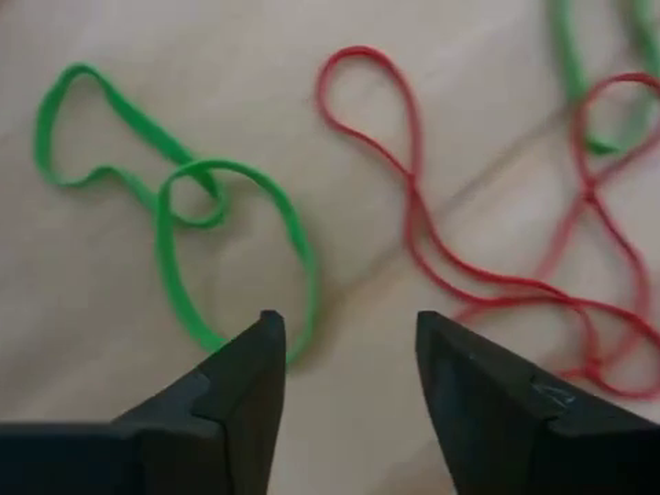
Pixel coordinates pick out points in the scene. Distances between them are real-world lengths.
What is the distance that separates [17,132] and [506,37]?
157mm

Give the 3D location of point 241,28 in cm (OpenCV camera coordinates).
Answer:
(-2.8, -6.8, 13.7)

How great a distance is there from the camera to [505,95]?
13.7cm

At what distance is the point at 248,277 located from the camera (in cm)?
14.0

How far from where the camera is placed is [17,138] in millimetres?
139

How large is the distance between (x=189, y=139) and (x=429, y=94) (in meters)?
0.076

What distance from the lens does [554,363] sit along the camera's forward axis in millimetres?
139

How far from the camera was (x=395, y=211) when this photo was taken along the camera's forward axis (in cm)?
13.8

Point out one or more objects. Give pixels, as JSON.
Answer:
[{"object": "twisted green band", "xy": [178, 206]}, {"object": "long red band", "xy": [502, 279]}]

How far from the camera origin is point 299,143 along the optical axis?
138mm

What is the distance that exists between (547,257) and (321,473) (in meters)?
0.098

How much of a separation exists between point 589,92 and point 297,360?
0.396ft

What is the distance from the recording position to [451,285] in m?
0.138

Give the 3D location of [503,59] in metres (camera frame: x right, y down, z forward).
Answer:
(0.052, -0.057, 0.136)

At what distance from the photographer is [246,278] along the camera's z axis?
0.140 metres
